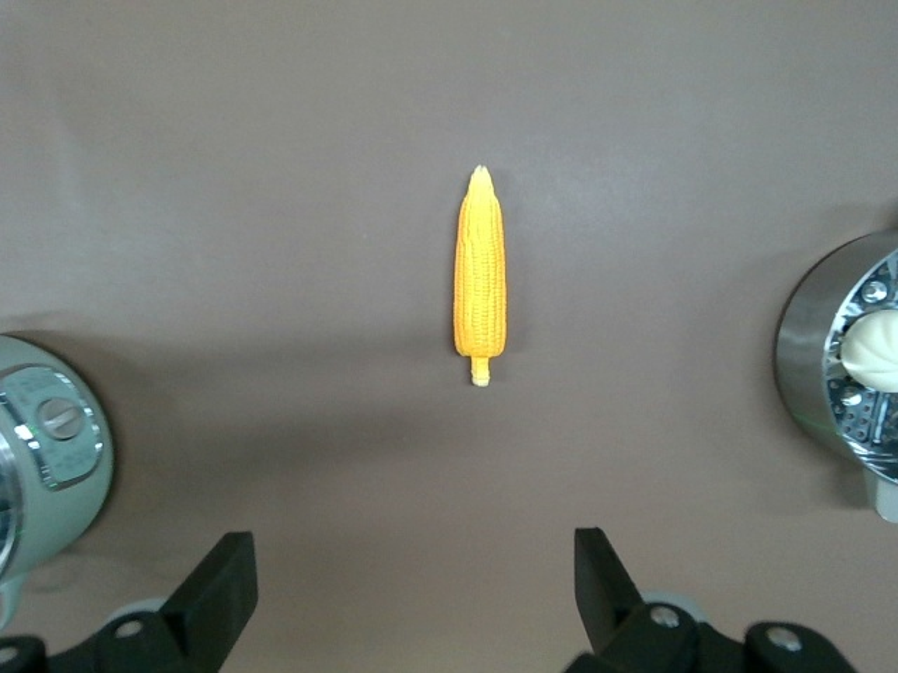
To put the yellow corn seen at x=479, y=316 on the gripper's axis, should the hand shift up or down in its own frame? up
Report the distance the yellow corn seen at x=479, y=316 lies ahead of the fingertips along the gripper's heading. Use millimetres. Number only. 347
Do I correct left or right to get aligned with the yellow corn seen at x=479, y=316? right
